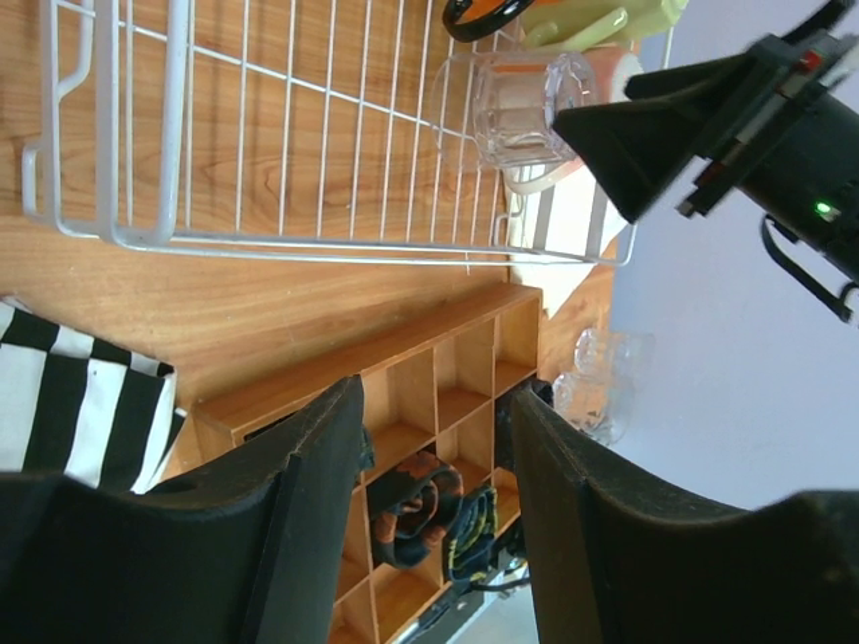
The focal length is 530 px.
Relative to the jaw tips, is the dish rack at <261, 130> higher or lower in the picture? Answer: The dish rack at <261, 130> is higher in the picture.
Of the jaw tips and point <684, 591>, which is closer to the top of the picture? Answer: The jaw tips are closer to the top edge than point <684, 591>.
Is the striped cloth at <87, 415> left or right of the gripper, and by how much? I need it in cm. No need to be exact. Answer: Something like 18 centimeters left.
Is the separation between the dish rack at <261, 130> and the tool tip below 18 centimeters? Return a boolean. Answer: False
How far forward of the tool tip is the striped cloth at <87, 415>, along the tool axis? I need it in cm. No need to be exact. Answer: Looks like 5 centimeters.
